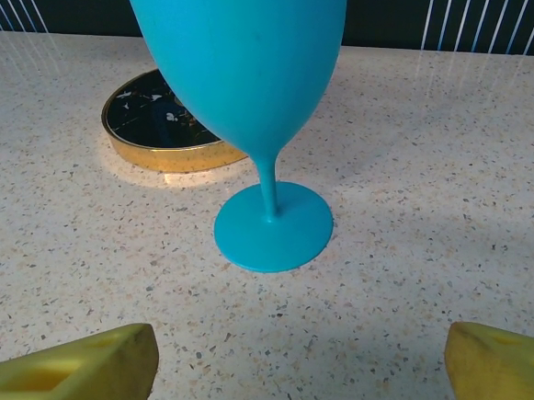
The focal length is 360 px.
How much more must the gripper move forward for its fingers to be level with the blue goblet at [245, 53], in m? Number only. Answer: 0.054
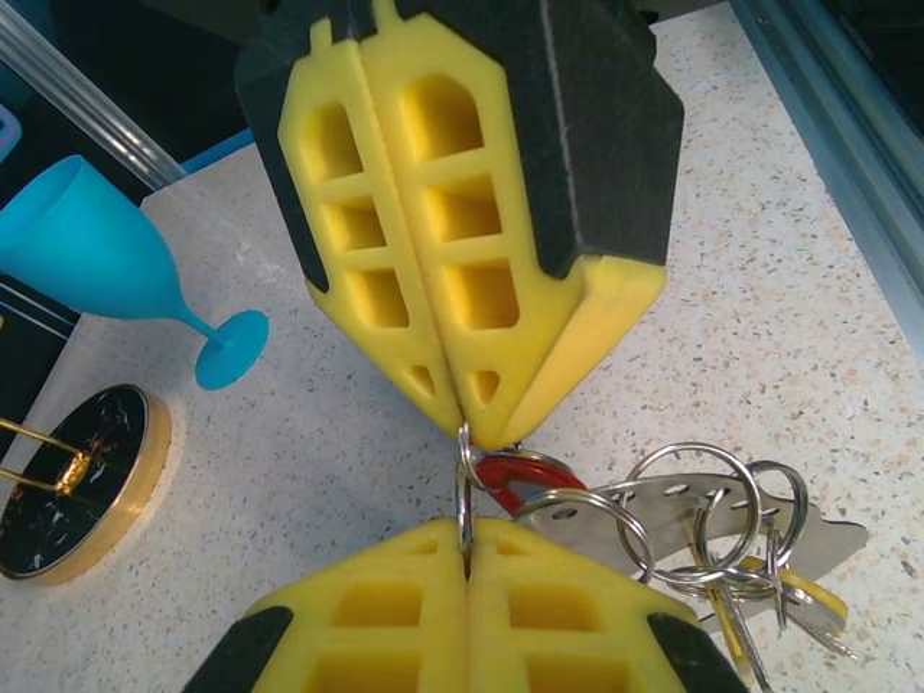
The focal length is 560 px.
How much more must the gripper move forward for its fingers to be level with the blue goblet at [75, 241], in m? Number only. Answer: 0.239
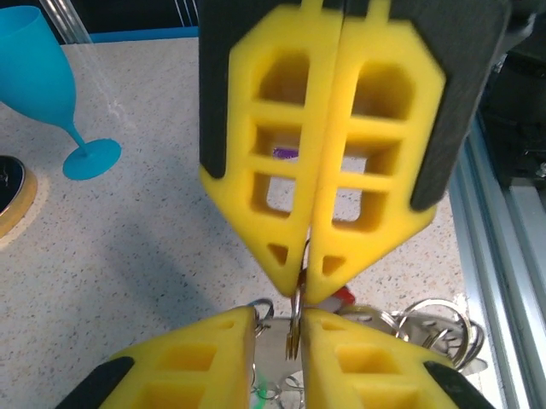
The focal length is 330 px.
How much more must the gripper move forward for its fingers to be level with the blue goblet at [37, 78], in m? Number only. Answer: 0.254
